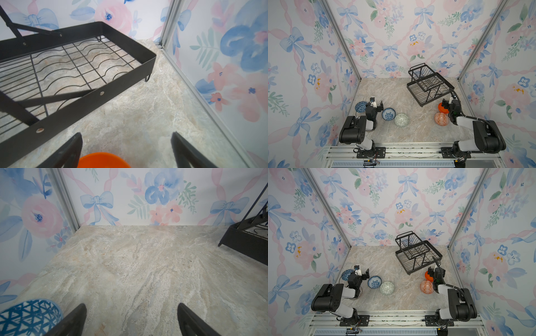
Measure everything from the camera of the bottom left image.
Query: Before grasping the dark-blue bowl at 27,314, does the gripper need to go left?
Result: Yep
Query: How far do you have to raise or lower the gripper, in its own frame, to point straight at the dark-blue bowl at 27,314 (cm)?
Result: 5.2 centimetres down
